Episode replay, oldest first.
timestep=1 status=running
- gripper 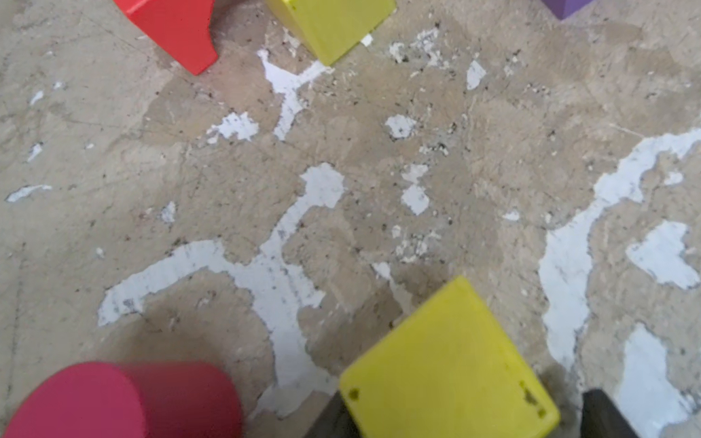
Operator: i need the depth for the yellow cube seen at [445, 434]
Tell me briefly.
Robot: Maybe 82 mm.
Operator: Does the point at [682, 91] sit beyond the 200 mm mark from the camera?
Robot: nope
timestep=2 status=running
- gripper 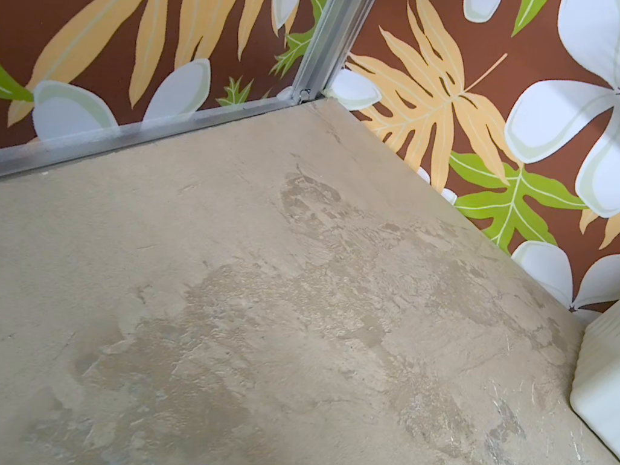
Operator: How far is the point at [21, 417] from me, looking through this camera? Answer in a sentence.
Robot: It's about 201 mm away.
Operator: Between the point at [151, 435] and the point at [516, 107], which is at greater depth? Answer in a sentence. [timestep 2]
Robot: The point at [516, 107] is the more distant one.
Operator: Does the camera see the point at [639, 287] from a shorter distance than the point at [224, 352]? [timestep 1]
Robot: yep
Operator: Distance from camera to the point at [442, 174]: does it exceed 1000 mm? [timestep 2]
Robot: nope
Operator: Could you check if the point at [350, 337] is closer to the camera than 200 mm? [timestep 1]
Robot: yep
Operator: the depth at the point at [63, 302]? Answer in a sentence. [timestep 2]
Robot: It's roughly 241 mm from the lens.
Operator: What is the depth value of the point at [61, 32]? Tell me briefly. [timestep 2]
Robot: Roughly 321 mm.
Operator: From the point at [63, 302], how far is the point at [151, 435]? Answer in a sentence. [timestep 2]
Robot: They're about 80 mm apart.
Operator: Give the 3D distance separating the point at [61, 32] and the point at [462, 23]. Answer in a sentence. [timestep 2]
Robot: It comes to 393 mm.
